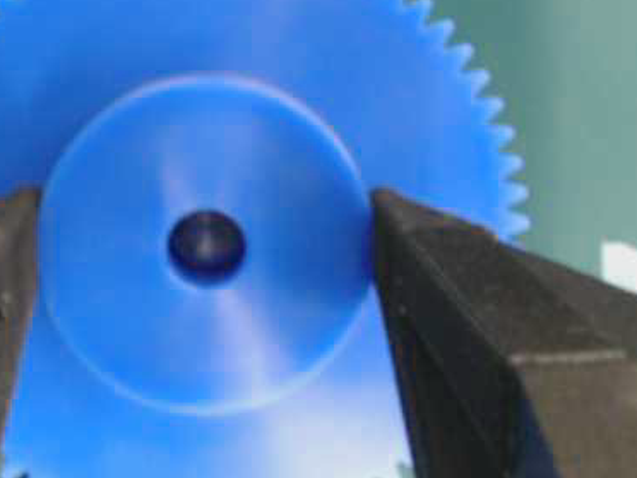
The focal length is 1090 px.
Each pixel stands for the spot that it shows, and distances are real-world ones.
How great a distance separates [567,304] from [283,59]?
0.058m

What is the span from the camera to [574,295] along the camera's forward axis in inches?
4.60

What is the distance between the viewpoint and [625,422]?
0.094m

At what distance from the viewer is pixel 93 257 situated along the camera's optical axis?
14.6 cm

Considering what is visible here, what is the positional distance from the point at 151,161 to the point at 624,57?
0.145 metres

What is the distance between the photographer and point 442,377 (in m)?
0.140

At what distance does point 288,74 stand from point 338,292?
3.1cm

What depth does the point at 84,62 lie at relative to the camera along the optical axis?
0.489 feet

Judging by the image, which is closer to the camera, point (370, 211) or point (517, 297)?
point (517, 297)

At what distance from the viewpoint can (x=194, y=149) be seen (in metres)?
0.143

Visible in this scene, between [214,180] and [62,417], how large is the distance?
4.4 cm

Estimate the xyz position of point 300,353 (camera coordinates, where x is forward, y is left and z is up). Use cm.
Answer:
(15.3, 0.3, -1.6)

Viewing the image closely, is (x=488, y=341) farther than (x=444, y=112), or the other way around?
(x=444, y=112)

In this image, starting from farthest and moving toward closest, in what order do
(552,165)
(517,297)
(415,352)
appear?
(552,165)
(415,352)
(517,297)

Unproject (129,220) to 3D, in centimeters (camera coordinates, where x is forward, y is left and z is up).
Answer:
(14.5, 2.5, 0.2)

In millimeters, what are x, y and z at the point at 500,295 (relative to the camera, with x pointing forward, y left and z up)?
(117, -19, -6)

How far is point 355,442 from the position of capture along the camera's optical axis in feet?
0.537

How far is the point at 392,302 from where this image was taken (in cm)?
15.3

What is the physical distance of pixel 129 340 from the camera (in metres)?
0.150

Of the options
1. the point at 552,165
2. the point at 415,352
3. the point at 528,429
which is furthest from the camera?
the point at 552,165

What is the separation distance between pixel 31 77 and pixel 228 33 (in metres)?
0.028

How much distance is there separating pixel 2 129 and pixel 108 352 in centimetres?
3.5

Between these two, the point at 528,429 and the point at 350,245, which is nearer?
the point at 528,429
